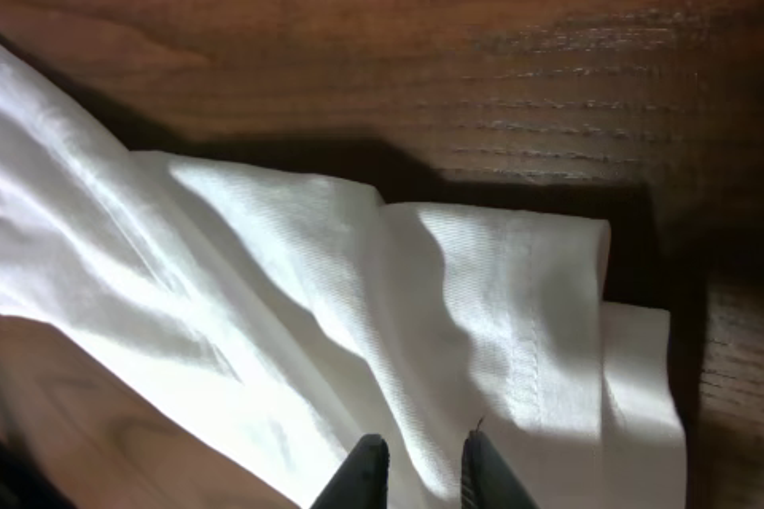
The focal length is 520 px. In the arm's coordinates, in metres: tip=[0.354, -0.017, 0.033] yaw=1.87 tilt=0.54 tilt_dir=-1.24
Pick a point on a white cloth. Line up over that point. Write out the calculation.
White cloth: at (314, 315)
Going straight down, the gripper lands at: (502, 375)
Gap right in the image ≈ -0.056 m
Gap up in the image ≈ 0.002 m
Image right, in the arm's axes = (cos(yaw), sin(yaw)) = (cos(1.87), sin(1.87)) = (-0.295, 0.956)
Image up, in the arm's axes = (-sin(yaw), cos(yaw)) = (-0.956, -0.295)
Move = gap right × image right + gap up × image up = -0.056 × (-0.295, 0.956) + 0.002 × (-0.956, -0.295) = (0.015, -0.054) m
Goal = tip + move = (0.354, -0.017) + (0.015, -0.054) = (0.369, -0.071) m
Distance to move = √(0.015² + (-0.054)²) = 0.056 m
Lined up before the move (within 0.02 m)? 0.056 ≥ 0.02, so no
